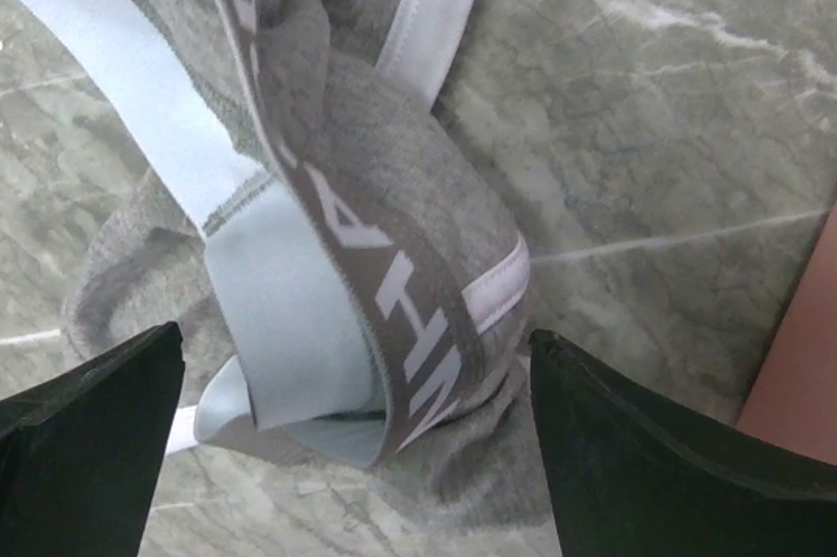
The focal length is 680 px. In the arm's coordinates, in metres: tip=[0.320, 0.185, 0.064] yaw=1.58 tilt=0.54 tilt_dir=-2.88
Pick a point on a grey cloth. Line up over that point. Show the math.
Grey cloth: pixel (462, 479)
Going straight down, the gripper lands at: (350, 342)
Offset right in the image ≈ 0.027 m
Offset up in the image ≈ -0.039 m
Image right, in the arm's axes = (cos(yaw), sin(yaw)) = (cos(1.58), sin(1.58)) = (-0.009, 1.000)
Image up, in the arm's axes = (-sin(yaw), cos(yaw)) = (-1.000, -0.009)
Move = offset right · image right + offset up · image up = 0.027 · (-0.009, 1.000) + (-0.039) · (-1.000, -0.009) = (0.039, 0.027) m
Target = tip + move = (0.320, 0.185) + (0.039, 0.027) = (0.359, 0.212) m
Distance to move = √(0.039² + 0.027²) = 0.047 m
Lined up to begin with (within 0.02 m)? 0.047 ≥ 0.02, so no
